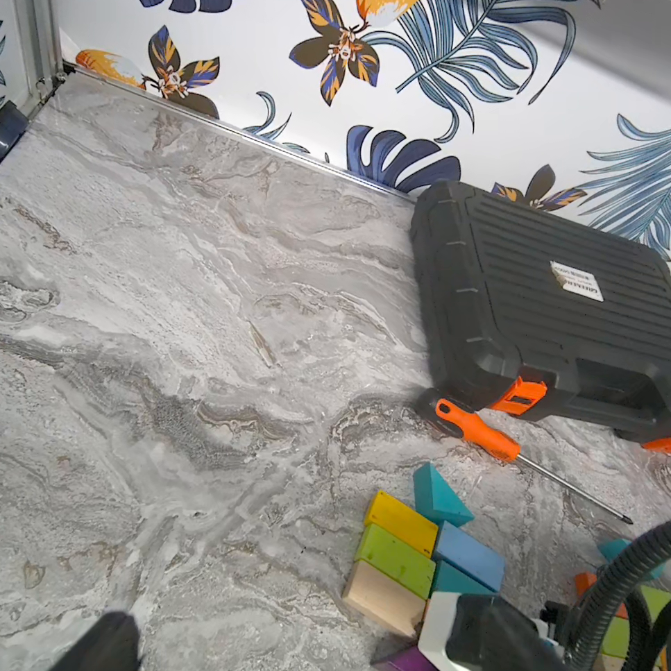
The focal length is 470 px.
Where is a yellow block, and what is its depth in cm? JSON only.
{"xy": [388, 514], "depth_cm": 38.9}
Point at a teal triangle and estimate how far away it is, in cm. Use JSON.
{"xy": [440, 506], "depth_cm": 39.8}
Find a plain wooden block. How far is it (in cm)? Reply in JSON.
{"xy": [384, 601], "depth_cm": 35.1}
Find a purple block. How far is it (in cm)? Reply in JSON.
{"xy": [407, 667], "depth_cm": 33.6}
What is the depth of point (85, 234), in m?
0.452
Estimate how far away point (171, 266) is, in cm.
46.5
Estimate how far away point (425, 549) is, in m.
0.385
